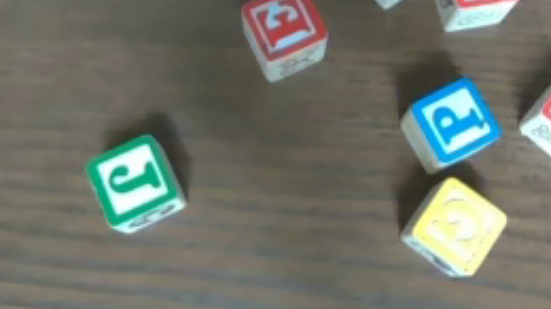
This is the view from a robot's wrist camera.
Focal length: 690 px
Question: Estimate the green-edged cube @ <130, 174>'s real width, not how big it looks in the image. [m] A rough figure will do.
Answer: About 0.03 m

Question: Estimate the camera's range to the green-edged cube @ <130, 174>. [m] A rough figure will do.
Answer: About 0.28 m

